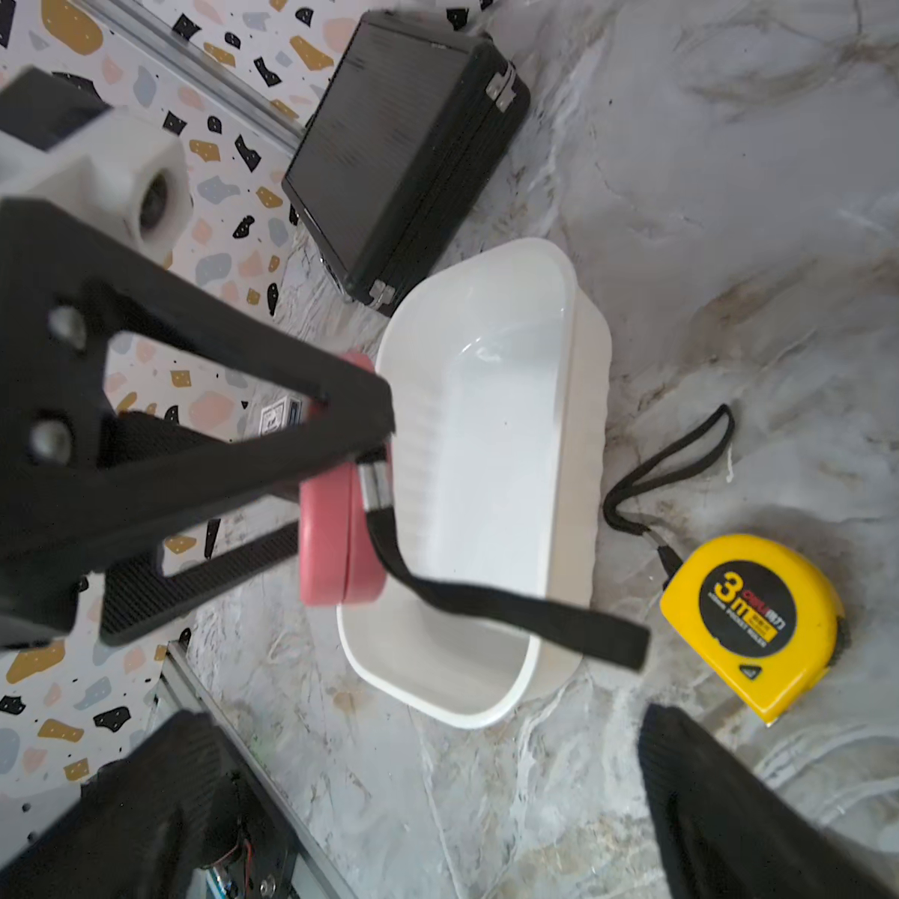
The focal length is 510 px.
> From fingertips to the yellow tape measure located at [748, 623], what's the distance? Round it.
roughly 16 cm
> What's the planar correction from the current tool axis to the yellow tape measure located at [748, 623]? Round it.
right by 12 cm; down by 6 cm
